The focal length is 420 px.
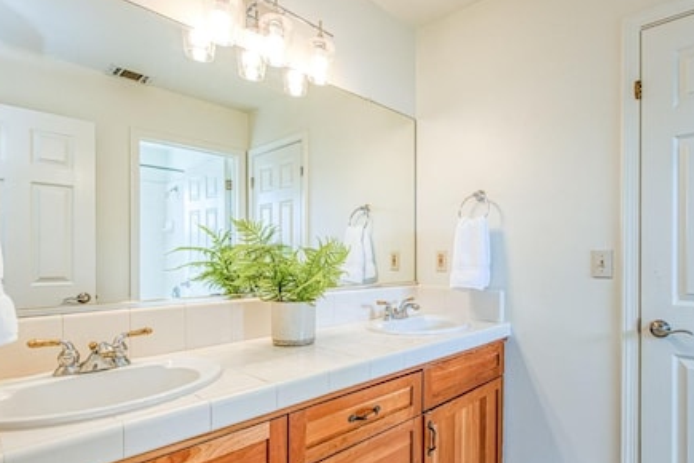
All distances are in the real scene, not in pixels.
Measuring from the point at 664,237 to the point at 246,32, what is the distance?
5.52 ft

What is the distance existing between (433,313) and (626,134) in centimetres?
118

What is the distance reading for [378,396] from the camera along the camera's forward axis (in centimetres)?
126

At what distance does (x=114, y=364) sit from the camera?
1.20 metres

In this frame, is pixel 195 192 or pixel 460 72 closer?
pixel 195 192

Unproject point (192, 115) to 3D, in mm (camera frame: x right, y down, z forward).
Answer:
(-522, -402, 1596)

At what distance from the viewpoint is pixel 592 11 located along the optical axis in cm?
158

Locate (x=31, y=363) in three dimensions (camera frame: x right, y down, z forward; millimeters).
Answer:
(-785, 340, 1193)

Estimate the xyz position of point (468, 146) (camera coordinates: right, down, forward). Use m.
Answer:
(0.61, -0.42, 1.99)

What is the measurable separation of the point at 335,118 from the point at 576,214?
1.15 metres

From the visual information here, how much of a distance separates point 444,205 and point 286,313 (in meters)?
1.03

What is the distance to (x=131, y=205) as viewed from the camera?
1.45 meters

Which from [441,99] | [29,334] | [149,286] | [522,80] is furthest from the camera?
[441,99]

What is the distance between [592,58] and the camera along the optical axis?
1565 mm

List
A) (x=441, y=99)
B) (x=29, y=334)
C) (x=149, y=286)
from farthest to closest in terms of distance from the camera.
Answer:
(x=441, y=99) > (x=149, y=286) > (x=29, y=334)

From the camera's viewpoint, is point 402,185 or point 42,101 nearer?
point 42,101

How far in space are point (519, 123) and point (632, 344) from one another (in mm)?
1025

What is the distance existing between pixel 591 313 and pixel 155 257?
160cm

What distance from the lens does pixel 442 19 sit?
215 centimetres

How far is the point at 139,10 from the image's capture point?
1.45 metres

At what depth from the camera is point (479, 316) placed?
1.88m

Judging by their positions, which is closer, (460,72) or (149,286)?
(149,286)

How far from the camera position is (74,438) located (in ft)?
2.55
